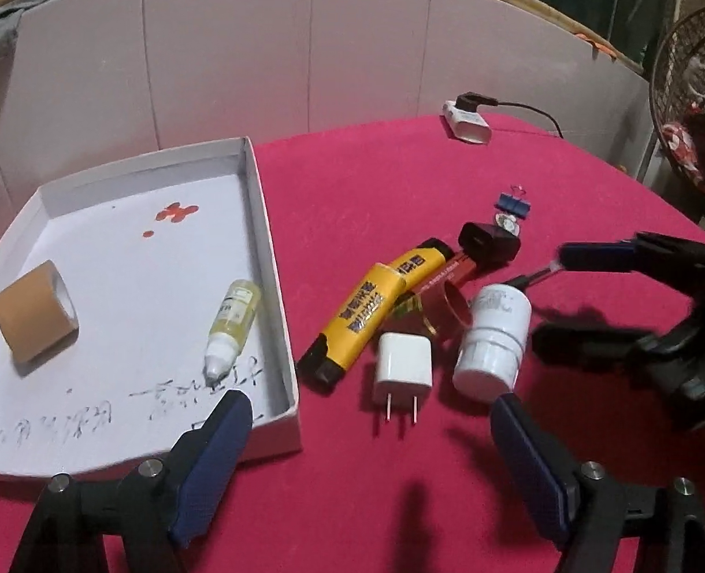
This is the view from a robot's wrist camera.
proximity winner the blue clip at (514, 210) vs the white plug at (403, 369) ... the white plug
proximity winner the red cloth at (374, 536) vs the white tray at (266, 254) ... the red cloth
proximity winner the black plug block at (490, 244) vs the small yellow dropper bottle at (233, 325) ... the small yellow dropper bottle
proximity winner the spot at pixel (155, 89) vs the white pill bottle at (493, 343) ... the white pill bottle at (493, 343)
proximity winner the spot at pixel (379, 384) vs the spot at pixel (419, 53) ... the spot at pixel (379, 384)
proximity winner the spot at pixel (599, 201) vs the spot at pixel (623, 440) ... the spot at pixel (623, 440)
